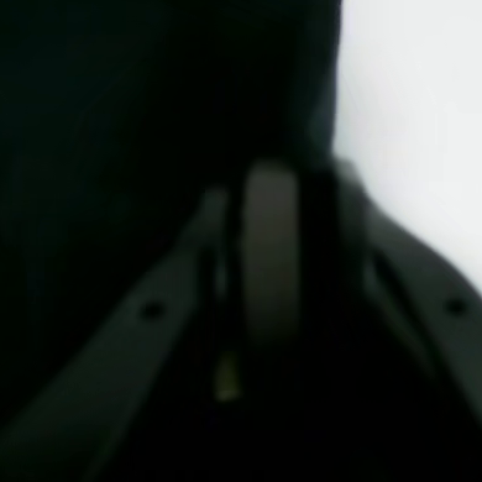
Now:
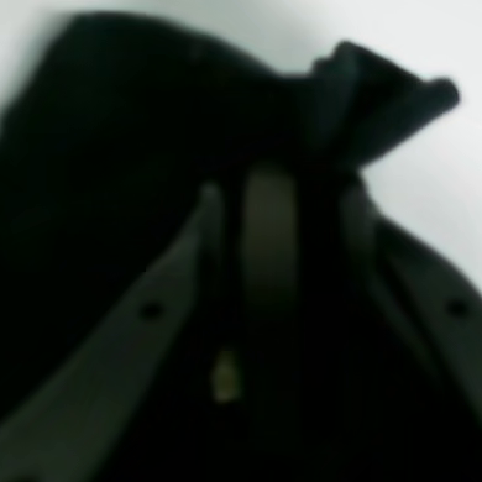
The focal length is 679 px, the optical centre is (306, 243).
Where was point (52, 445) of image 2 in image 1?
on the gripper
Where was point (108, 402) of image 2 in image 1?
on the gripper
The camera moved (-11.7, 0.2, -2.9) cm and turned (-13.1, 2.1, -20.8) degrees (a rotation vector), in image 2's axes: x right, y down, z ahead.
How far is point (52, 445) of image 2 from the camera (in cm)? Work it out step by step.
Match in image 1: it moves with the camera, so can't triangulate
Estimated depth ≈ 6.3 cm
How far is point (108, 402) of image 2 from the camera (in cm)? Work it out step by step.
Match in image 1: it moves with the camera, so can't triangulate
Estimated depth ≈ 6.9 cm
